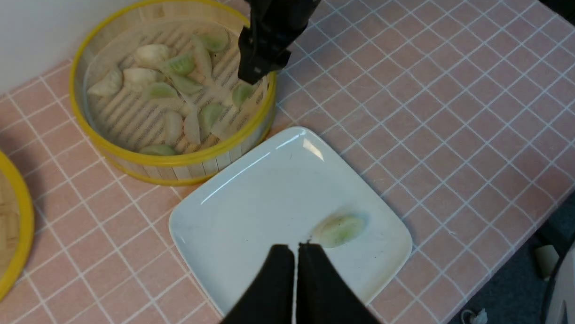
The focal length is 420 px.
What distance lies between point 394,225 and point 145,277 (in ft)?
1.007

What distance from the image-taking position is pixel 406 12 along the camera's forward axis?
0.721 m

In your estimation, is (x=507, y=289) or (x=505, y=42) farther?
(x=507, y=289)

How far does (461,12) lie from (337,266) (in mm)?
498

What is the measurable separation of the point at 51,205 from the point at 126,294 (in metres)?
0.151

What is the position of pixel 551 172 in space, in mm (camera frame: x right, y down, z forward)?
(368, 14, 594)

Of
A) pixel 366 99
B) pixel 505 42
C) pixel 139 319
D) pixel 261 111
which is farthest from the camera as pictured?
pixel 505 42

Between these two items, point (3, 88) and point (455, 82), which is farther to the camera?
point (455, 82)

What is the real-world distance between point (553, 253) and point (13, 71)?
1.419 m

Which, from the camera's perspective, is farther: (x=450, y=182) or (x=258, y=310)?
(x=450, y=182)

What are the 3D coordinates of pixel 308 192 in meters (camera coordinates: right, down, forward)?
(0.028, 0.040, 0.551)

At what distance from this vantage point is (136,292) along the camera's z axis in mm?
489

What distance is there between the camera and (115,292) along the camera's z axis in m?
0.487

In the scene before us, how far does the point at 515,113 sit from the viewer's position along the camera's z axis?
0.636 m

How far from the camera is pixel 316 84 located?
64.1 cm

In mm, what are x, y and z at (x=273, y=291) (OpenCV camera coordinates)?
(-3, 27, 87)

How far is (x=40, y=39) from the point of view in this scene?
575mm

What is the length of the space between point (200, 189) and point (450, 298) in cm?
33.0

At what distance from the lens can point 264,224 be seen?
1.729 feet

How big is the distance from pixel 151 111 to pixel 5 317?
11.37 inches

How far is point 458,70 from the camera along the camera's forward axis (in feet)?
2.193

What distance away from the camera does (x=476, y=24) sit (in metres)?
0.716

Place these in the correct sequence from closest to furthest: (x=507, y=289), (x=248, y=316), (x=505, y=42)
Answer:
(x=248, y=316), (x=505, y=42), (x=507, y=289)
